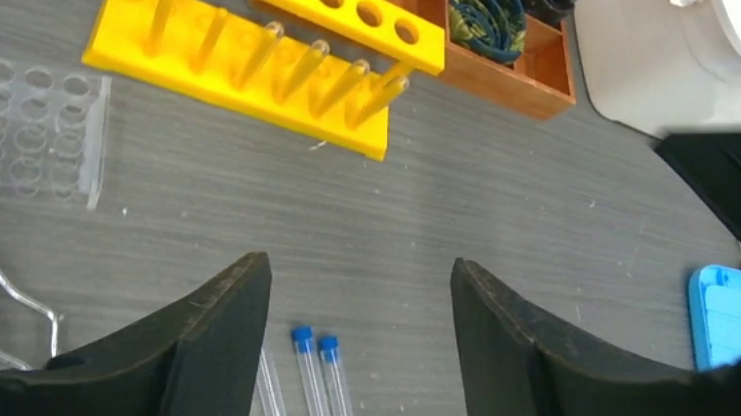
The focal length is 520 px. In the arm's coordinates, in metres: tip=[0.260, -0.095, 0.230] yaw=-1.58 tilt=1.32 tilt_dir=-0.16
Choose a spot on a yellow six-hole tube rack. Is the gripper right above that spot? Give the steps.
Yellow six-hole tube rack: pixel (157, 35)
Spot straight below the gripper: (181, 350)
Gap right in the image ≈ -0.053 m
Gap up in the image ≈ 0.191 m
Image right, in the arm's axes = (cos(yaw), sin(yaw)) = (cos(-1.58), sin(-1.58)) = (-0.009, -1.000)
Image up, in the arm's axes = (-sin(yaw), cos(yaw)) = (1.000, -0.009)
Move = gap right × image right + gap up × image up = -0.053 × (-0.009, -1.000) + 0.191 × (1.000, -0.009) = (0.191, 0.051) m
Target = tip + move = (0.260, -0.095) + (0.191, 0.051) = (0.451, -0.044) m
Length of the move = √(0.191² + 0.051²) = 0.198 m
Lined up (within 0.02 m)? 0.198 ≥ 0.02, so no
